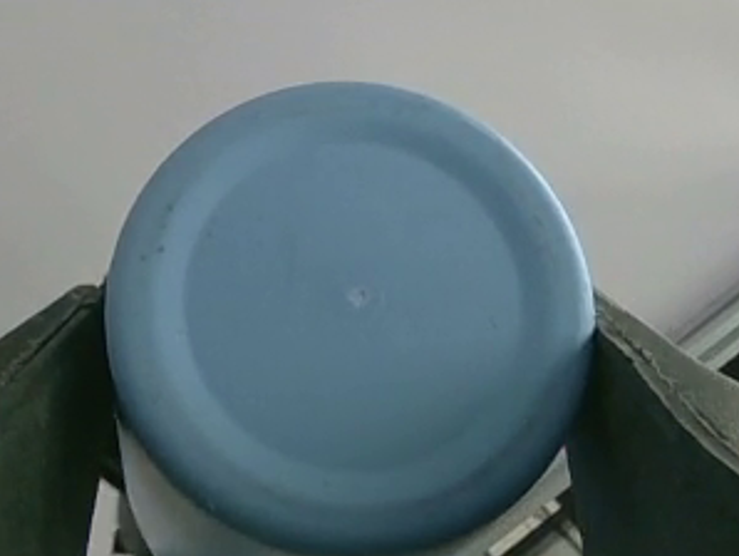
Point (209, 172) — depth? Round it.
12 cm
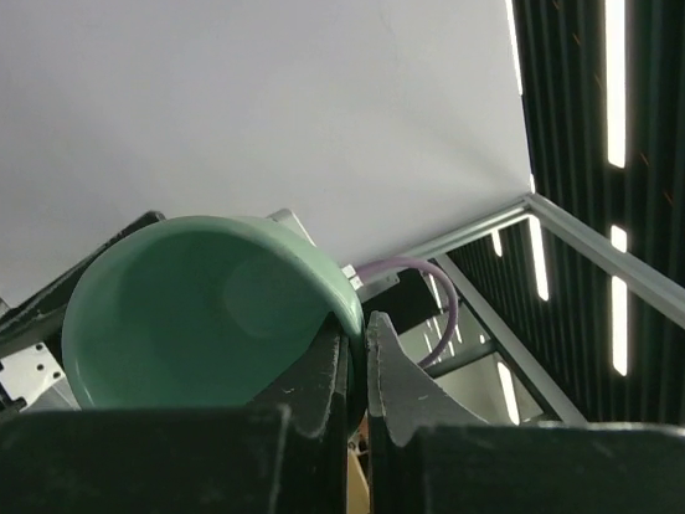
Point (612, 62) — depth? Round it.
204 cm
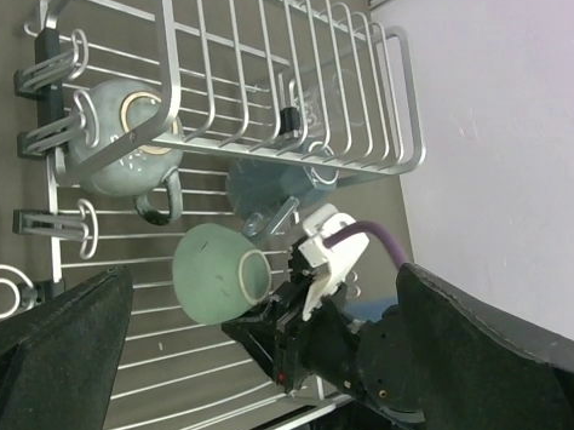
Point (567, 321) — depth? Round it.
79 cm
